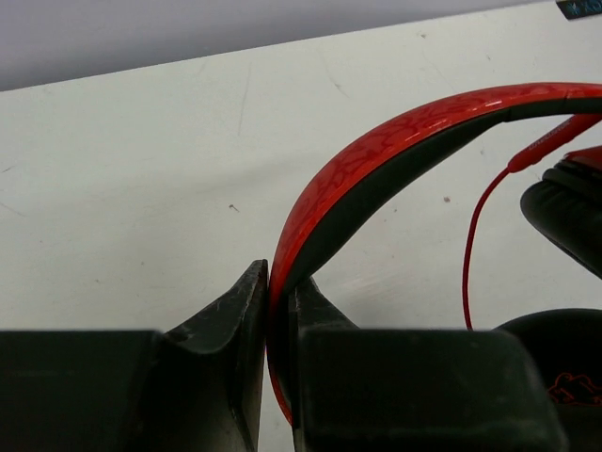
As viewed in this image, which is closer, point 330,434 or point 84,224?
point 330,434

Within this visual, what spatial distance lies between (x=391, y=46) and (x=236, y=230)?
0.28m

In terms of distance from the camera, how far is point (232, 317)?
8.7 centimetres

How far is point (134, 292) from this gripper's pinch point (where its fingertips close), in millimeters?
194

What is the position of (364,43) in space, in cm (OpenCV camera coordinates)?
(7.8, -20.6, 40.8)

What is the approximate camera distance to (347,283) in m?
0.32

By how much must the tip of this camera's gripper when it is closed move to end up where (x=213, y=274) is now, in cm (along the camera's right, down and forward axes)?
(-6.1, 2.1, 15.9)

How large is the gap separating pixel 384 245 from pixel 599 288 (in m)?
0.22

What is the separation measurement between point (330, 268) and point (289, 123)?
14.8 centimetres

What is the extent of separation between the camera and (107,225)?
1.014 ft

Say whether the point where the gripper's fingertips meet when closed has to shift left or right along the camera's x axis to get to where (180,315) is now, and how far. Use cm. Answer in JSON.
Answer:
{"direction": "left", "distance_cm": 8.6}

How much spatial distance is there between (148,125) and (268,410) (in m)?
0.27

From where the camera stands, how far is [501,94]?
3.88 inches

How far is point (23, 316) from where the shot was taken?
27.9 cm

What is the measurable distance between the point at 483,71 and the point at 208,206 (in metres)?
0.34

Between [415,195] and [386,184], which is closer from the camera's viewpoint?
[386,184]

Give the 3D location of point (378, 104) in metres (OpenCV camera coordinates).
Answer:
(0.088, -0.130, 0.384)

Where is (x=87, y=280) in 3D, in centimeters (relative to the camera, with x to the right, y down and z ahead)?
(-16.6, 4.1, 29.4)

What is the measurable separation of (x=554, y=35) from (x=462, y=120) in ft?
1.64

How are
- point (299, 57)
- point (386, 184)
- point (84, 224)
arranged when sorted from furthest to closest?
point (299, 57)
point (84, 224)
point (386, 184)

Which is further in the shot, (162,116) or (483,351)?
(162,116)

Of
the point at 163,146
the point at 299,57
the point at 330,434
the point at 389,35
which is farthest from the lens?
the point at 389,35

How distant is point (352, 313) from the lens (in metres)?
0.31

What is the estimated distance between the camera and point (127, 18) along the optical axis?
1.069 feet

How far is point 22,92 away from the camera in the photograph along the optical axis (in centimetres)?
33.6

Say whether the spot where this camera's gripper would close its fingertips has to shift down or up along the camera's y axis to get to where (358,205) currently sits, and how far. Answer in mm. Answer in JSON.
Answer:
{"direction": "up", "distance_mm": 23}

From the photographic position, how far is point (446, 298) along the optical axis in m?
0.33
